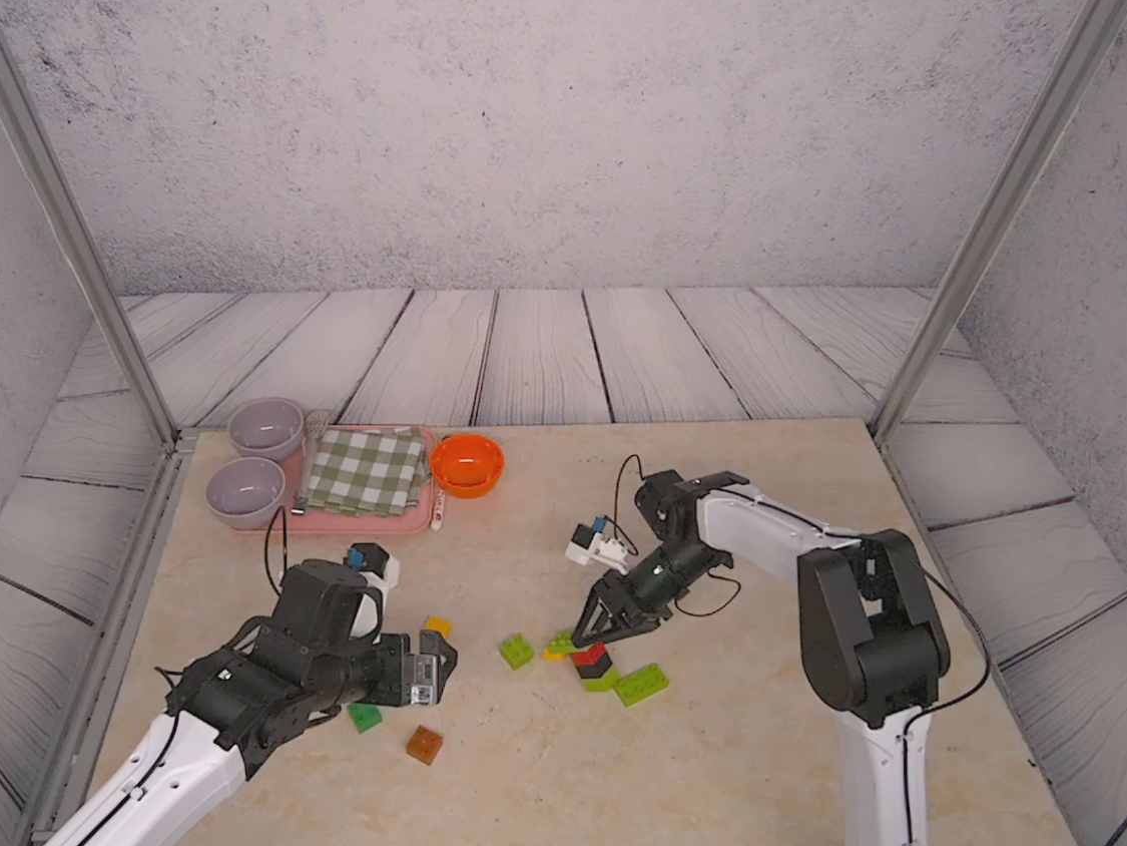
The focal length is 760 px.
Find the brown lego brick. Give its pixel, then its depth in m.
(422, 744), 0.883 m
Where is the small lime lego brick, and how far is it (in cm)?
(518, 652), 96.0 cm
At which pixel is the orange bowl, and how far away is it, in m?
(467, 466), 1.139 m
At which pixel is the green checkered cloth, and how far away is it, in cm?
(379, 471), 116.6 cm
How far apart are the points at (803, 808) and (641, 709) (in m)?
0.204
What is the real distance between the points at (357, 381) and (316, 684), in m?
0.681
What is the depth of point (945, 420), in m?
1.122
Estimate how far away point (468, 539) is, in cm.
109.7
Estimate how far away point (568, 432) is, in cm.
124.3
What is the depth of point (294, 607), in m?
0.588
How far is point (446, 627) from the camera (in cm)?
99.9
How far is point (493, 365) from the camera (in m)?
1.180
